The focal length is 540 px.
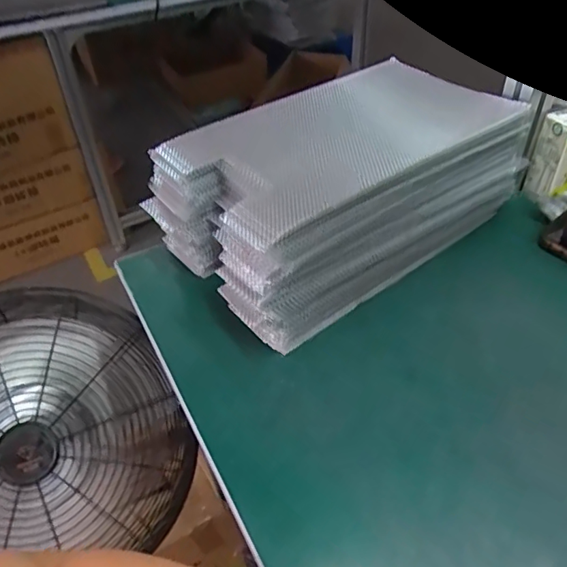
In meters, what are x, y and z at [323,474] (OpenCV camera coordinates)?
(0.031, 0.149, 0.419)

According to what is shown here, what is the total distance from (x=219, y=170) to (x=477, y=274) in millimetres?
303

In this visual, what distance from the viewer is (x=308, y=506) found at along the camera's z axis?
0.401 metres

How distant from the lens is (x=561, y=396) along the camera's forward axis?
0.476m

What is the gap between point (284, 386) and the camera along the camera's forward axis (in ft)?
1.594

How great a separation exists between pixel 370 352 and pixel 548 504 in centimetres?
18.8

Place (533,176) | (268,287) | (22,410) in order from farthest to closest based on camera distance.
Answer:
(22,410) > (533,176) > (268,287)

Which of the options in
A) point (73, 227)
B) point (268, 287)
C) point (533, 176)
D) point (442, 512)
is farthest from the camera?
point (73, 227)

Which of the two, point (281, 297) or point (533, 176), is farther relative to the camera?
point (533, 176)

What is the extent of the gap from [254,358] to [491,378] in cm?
21.9

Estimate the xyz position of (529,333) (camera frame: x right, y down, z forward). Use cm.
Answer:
(24.6, 5.0, 53.9)

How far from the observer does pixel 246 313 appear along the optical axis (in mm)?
492

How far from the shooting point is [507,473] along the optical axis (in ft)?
1.382

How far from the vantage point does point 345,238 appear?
0.487 meters

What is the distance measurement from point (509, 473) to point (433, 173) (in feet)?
0.912

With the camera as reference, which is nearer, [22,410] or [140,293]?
[140,293]

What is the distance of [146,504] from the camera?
0.807 metres

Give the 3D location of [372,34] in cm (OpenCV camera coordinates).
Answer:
(29.3, -82.0, 176.9)

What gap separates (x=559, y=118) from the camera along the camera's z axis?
0.596 m

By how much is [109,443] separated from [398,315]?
470 millimetres

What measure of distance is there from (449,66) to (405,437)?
5.767 feet

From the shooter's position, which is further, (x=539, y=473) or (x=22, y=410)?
(x=22, y=410)

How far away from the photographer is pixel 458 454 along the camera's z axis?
1.419 feet
